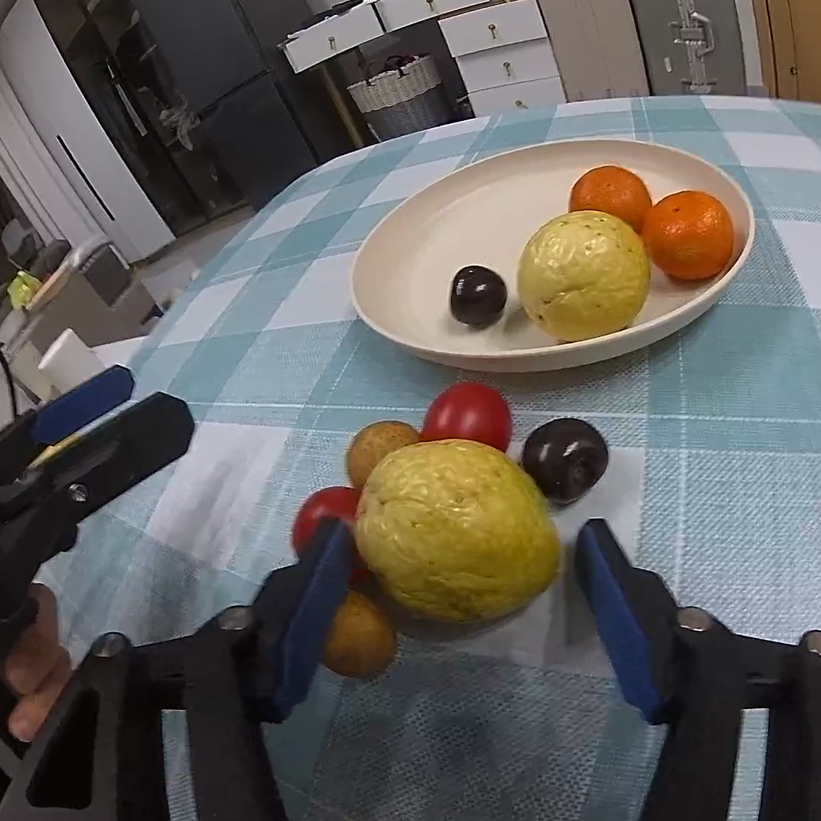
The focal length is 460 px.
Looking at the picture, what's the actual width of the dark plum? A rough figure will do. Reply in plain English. The width of the dark plum is 24 mm.
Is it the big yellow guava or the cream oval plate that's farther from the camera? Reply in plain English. From the camera's viewpoint, the farther of the big yellow guava and the cream oval plate is the cream oval plate.
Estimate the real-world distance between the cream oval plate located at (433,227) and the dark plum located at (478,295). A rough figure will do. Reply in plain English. The Euclidean distance from the cream oval plate to the dark plum measures 103 mm.
